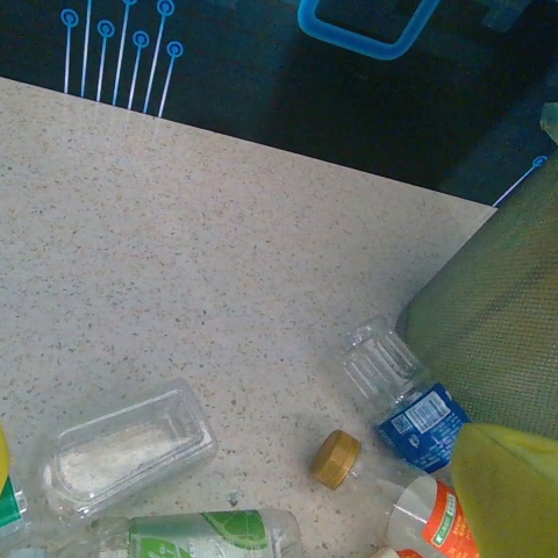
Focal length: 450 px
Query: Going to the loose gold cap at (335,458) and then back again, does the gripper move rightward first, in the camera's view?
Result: Yes.
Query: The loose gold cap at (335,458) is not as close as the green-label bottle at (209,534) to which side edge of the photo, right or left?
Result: Left.
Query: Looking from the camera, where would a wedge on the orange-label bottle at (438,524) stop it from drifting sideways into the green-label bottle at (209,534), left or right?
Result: Left.
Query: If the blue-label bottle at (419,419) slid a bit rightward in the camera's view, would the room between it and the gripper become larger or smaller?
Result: Larger.
